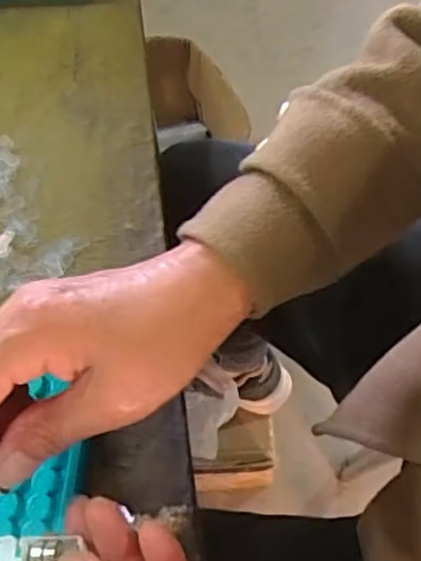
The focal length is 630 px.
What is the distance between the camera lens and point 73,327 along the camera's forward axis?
245 mm

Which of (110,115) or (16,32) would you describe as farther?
(16,32)

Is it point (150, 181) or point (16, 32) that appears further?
point (16, 32)

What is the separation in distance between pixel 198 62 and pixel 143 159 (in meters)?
0.683

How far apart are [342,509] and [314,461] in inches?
3.06

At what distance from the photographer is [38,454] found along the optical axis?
260 mm

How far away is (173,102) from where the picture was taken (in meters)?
1.106

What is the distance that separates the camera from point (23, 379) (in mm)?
242

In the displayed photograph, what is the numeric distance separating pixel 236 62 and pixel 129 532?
1212 millimetres

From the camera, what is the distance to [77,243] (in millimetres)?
380

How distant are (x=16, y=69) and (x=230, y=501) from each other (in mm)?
741

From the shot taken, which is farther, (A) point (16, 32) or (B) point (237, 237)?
(A) point (16, 32)

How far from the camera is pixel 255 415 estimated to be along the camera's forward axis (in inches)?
33.41

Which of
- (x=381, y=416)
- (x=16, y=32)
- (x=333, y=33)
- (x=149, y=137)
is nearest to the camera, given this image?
(x=381, y=416)

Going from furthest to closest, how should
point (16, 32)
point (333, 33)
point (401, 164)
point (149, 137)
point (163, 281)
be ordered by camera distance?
point (333, 33)
point (16, 32)
point (149, 137)
point (401, 164)
point (163, 281)

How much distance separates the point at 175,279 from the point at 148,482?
0.117 meters

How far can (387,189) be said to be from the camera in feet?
0.963

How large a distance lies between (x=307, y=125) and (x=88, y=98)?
19.6 centimetres

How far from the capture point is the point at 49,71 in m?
0.441

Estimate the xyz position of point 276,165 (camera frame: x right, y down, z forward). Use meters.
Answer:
(0.030, -0.052, 0.281)

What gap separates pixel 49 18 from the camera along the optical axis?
18.47 inches

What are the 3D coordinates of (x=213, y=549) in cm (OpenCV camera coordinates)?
(0.3, 18.9, 46.3)

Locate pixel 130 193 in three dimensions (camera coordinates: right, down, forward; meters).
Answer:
(-0.050, -0.055, 0.393)
